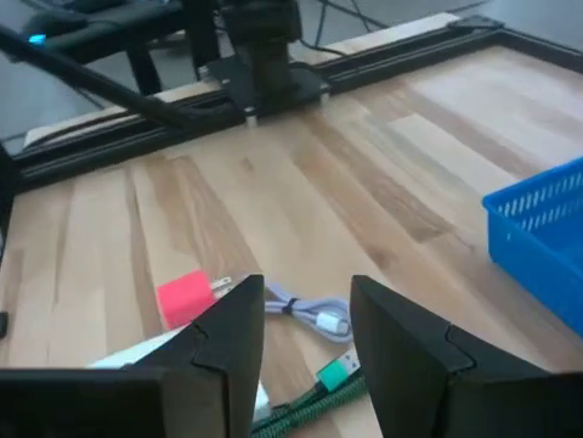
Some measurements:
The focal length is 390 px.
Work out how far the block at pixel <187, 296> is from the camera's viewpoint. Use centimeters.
The depth is 28.5 centimeters.
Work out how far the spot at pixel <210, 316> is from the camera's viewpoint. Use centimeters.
The depth is 7.7 centimeters.
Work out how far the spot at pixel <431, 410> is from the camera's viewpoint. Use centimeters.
The depth is 6.4 centimeters.
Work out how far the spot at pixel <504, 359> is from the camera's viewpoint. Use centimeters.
The depth is 6.3 centimeters.
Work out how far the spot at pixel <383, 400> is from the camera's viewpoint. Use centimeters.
The depth is 8.4 centimeters.
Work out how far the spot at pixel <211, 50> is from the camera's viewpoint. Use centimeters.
The depth is 92.7 centimeters.
